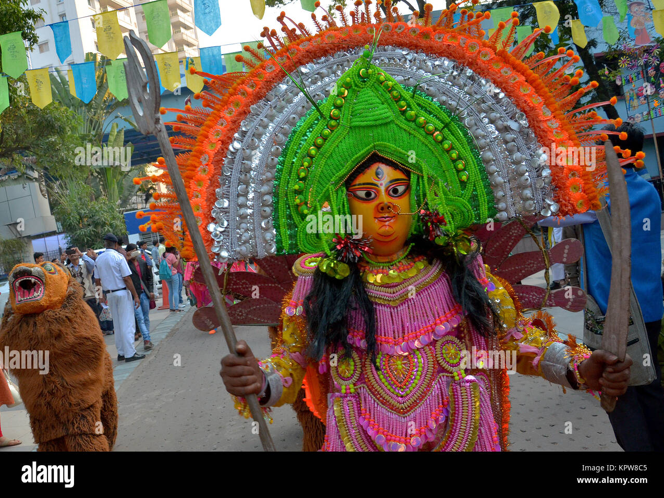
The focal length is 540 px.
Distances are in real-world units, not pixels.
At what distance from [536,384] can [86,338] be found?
393 cm

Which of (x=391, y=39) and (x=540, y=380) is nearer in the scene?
(x=391, y=39)

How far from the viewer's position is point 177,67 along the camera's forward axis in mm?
7560

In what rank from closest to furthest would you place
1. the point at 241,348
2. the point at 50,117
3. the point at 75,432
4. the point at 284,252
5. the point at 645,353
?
the point at 241,348
the point at 284,252
the point at 645,353
the point at 75,432
the point at 50,117

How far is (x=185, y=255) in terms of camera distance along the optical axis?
2.00 metres

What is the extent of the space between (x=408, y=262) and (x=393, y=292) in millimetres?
140

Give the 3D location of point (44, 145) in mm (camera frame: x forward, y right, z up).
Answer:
(11339, -5996, 2166)

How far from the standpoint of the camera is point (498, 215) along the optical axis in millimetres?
2130

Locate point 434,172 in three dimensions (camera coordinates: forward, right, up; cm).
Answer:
(205, 39, 29)

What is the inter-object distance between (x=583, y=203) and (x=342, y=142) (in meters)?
0.93

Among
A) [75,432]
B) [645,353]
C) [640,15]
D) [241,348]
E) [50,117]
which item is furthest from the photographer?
[50,117]

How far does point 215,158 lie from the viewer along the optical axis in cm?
210

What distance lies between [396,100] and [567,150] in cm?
68

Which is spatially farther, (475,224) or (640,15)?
(640,15)

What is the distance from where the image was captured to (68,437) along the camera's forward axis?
358 centimetres

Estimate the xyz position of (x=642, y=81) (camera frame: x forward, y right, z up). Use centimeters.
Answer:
(1891, 1087, 585)

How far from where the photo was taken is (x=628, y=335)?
2.73 meters

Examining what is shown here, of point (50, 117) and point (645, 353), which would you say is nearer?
point (645, 353)

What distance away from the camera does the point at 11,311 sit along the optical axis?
151 inches

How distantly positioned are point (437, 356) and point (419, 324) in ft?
0.45

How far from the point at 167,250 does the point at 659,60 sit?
1261cm

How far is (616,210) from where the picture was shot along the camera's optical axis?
1442mm

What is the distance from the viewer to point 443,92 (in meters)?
2.11
